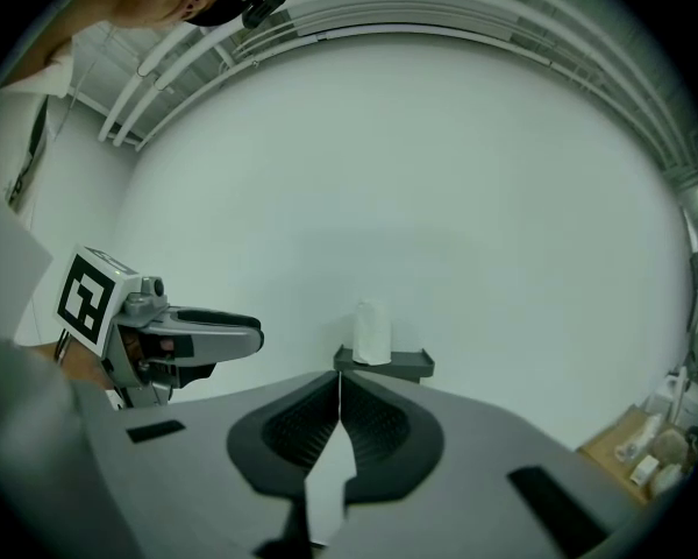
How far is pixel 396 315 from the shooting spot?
0.338 m

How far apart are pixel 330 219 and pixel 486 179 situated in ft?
1.280

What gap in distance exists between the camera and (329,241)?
0.374 meters

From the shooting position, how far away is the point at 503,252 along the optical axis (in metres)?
0.315

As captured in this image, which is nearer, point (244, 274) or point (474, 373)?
point (474, 373)

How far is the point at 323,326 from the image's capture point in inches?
14.19

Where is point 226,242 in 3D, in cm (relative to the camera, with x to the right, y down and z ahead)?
(-33.4, -10.3, 41.5)

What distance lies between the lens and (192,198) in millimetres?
457

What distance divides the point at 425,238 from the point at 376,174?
18.7 centimetres

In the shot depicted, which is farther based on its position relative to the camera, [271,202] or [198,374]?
[271,202]

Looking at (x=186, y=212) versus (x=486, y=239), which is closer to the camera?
(x=486, y=239)

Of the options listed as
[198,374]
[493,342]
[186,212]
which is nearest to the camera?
[198,374]

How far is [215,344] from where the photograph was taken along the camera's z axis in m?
0.110

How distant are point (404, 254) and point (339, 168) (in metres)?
0.262

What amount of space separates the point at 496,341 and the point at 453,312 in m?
0.124

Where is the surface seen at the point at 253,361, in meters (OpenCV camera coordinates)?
(-0.239, 0.205, 0.379)

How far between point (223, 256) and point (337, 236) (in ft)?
1.044

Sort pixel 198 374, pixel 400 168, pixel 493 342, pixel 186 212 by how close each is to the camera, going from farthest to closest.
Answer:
pixel 186 212
pixel 400 168
pixel 493 342
pixel 198 374

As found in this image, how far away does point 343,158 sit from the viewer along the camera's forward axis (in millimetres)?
392

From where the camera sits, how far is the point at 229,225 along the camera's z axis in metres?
0.418

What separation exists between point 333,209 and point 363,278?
17.2 cm

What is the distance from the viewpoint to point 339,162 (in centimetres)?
39.2

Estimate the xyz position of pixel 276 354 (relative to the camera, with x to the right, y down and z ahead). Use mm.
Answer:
(-169, 175, 371)
